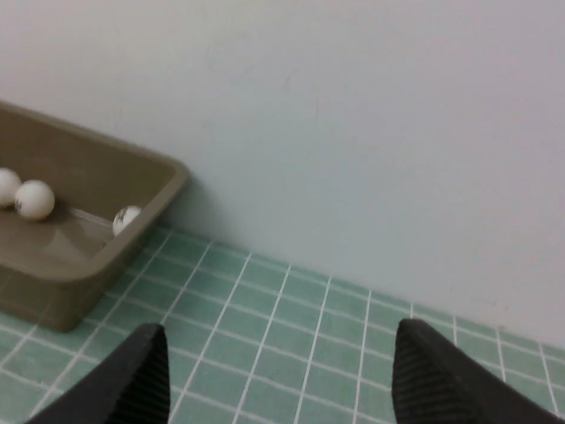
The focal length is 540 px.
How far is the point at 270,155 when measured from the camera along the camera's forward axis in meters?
0.570

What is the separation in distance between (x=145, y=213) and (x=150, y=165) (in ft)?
0.355

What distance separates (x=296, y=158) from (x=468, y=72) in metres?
0.182

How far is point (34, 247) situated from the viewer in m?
0.553

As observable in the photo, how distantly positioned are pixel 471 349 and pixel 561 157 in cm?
21.4

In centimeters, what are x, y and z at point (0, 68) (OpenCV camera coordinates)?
(-31.0, -15.8, 59.1)

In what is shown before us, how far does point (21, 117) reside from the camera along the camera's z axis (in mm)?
591

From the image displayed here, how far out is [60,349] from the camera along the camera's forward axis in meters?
0.454

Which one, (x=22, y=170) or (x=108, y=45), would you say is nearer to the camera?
(x=108, y=45)

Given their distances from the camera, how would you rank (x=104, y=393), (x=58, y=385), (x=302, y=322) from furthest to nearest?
(x=302, y=322) > (x=58, y=385) > (x=104, y=393)

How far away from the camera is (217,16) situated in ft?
1.678

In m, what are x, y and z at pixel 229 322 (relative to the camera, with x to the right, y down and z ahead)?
(-0.053, 0.109, 0.526)

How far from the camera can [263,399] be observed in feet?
1.500

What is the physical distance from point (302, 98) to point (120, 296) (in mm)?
264

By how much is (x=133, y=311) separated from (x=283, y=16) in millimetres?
309

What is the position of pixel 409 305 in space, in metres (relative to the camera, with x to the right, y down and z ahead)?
(0.143, 0.106, 0.614)

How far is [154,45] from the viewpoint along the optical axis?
54.0 centimetres

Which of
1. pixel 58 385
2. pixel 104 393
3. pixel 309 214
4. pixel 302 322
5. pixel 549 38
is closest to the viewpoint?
pixel 104 393

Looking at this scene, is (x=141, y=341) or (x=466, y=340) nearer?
(x=141, y=341)

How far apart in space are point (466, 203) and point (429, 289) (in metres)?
0.114

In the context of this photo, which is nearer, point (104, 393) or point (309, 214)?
point (104, 393)

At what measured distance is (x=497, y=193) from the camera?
538 millimetres

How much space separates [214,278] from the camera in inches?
22.78
